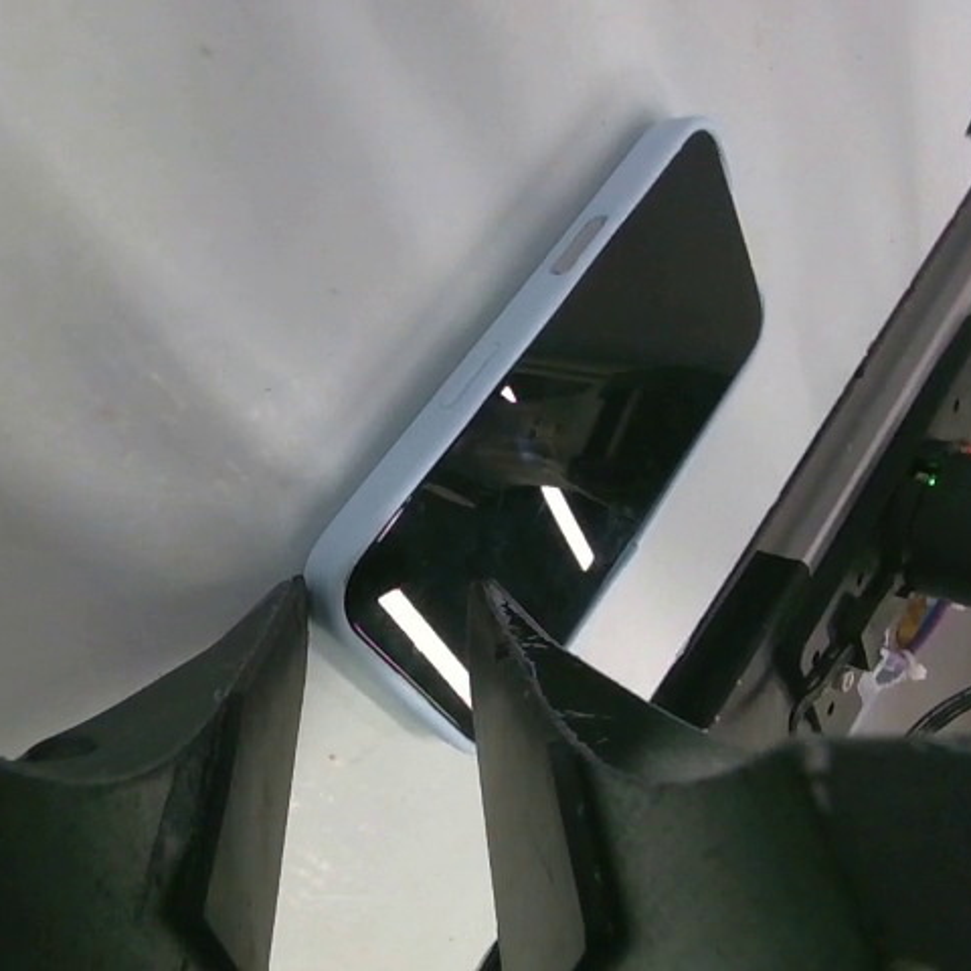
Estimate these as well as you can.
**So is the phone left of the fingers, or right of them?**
right

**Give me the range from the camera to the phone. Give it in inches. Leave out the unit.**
6.8

